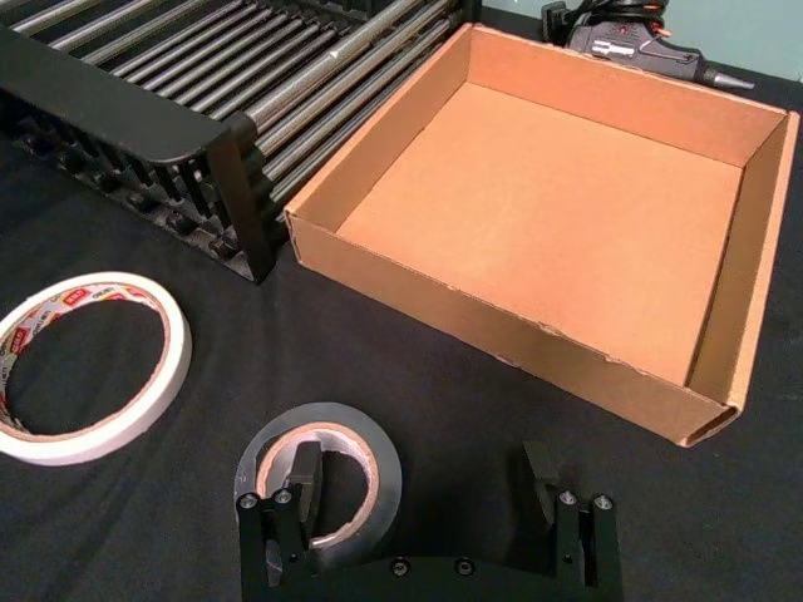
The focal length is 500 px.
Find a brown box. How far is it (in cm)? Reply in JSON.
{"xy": [502, 331], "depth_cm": 20.8}
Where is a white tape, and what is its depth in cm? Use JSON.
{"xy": [88, 364], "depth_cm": 22.9}
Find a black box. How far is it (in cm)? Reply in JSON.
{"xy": [139, 119], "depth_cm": 18.9}
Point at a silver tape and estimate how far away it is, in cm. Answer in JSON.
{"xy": [320, 433], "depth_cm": 19.3}
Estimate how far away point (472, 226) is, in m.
0.274
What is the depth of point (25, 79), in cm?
20.9
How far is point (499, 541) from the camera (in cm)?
18.4
